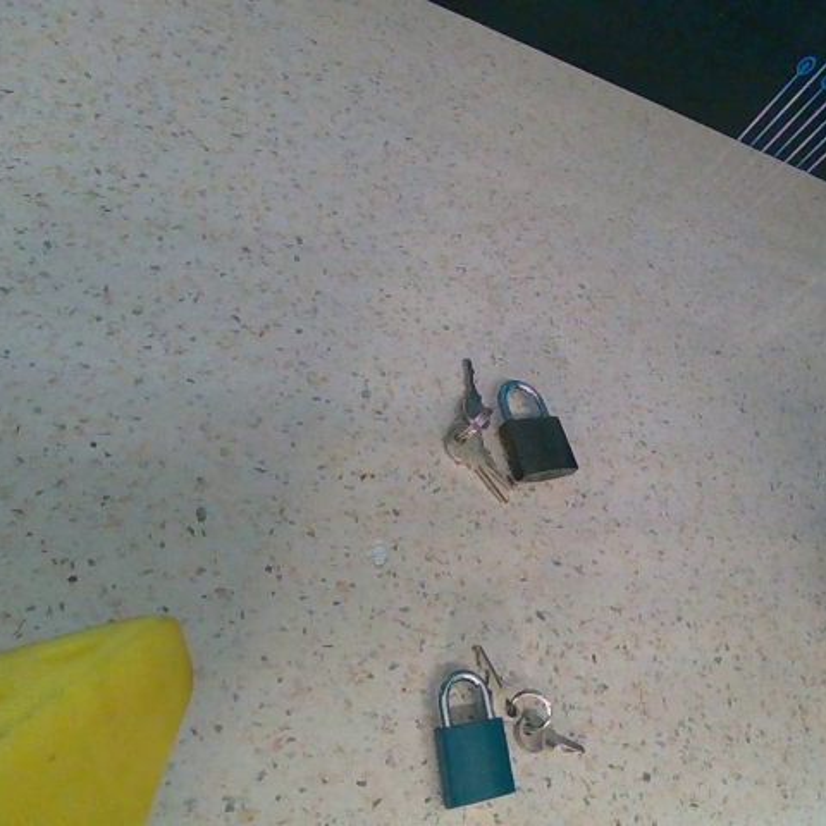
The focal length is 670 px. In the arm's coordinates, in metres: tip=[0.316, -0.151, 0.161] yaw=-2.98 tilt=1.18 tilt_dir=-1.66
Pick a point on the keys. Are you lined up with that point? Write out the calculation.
Keys: at (544, 735)
Spot straight below the gripper: (259, 784)
Offset right in the picture ~ 0.099 m
Offset up in the picture ~ 0.023 m
Picture right, in the arm's axes = (cos(yaw), sin(yaw)) = (cos(-2.98), sin(-2.98)) = (-0.987, -0.161)
Picture up, in the arm's axes = (-sin(yaw), cos(yaw)) = (0.161, -0.987)
Move = offset right * picture right + offset up * picture up = 0.099 * (-0.987, -0.161) + 0.023 * (0.161, -0.987) = (-0.094, -0.039) m
Target = tip + move = (0.316, -0.151) + (-0.094, -0.039) = (0.222, -0.190) m
Length of the move = sqrt((-0.094)**2 + (-0.039)**2) = 0.102 m
Lined up (within 0.02 m)? 0.102 >= 0.02, so no
